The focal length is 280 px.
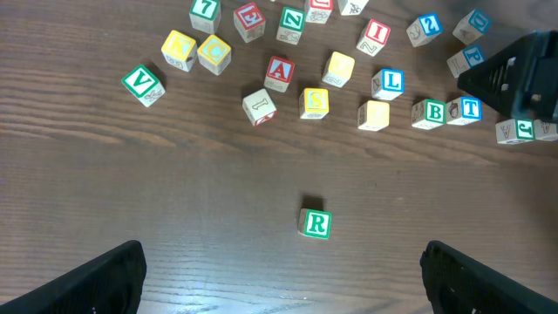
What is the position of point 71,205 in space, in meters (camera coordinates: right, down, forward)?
(-0.235, 0.054, 0.313)

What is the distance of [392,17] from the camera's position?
41.5 cm

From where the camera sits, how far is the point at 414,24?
1.308 ft

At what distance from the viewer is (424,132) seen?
0.396 m

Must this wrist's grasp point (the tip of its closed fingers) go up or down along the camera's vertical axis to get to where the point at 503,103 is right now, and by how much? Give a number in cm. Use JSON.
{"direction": "up", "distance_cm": 7.9}

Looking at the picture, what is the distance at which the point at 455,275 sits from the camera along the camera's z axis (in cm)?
7.8

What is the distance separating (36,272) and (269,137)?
0.294m

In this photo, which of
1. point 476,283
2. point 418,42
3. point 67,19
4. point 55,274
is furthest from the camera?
point 418,42

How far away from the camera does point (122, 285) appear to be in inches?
3.26

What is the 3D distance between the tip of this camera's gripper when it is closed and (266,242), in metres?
0.255

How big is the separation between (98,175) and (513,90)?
0.416 meters

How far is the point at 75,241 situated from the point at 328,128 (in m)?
0.323

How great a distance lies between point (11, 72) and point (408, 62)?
1.654ft

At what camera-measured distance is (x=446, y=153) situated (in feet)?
1.304

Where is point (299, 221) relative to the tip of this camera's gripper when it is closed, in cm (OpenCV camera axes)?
(2.3, 4.5, 25.2)

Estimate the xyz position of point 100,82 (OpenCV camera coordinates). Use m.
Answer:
(-0.217, -0.090, 0.337)

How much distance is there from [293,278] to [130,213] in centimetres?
20.4

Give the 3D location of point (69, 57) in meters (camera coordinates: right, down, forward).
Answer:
(-0.255, -0.120, 0.336)

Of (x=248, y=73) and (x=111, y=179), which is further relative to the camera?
(x=248, y=73)

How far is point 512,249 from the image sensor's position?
0.391m

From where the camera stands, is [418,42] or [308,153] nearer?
[308,153]

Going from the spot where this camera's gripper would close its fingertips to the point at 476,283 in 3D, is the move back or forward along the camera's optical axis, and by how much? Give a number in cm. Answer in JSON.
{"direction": "back", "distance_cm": 2.5}

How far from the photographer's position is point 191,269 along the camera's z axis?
322 mm

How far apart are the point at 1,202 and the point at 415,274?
1.607 feet

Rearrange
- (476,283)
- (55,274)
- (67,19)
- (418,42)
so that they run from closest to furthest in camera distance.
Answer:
(476,283) → (55,274) → (67,19) → (418,42)

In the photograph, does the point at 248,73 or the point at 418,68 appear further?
the point at 418,68

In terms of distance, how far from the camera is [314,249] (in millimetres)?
348
